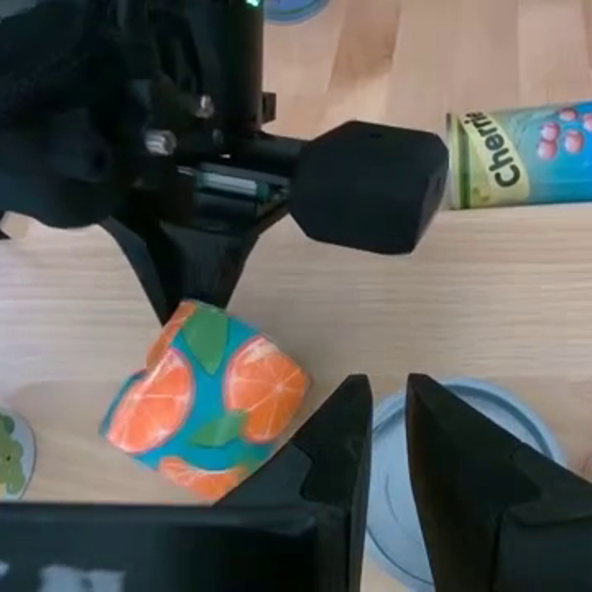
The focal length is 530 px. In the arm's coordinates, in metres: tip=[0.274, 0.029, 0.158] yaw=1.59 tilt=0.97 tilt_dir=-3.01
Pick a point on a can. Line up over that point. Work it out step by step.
Can: at (558, 153)
Going straight down, the gripper lands at: (413, 523)
Error right in the picture ≈ 0.086 m
Error up in the picture ≈ 0.160 m
Picture right, in the arm's axes = (cos(yaw), sin(yaw)) = (cos(1.59), sin(1.59)) = (-0.019, 1.000)
Picture up, in the arm's axes = (-sin(yaw), cos(yaw)) = (-1.000, -0.019)
Move = error right × picture right + error up × picture up = 0.086 × (-0.019, 1.000) + 0.160 × (-1.000, -0.019) = (-0.162, 0.083) m
Goal = tip + move = (0.274, 0.029) + (-0.162, 0.083) = (0.112, 0.112) m
Length of the move = √((-0.162)² + 0.083²) = 0.182 m
Lined up before moving (within 0.02 m)? 0.182 ≥ 0.02, so no
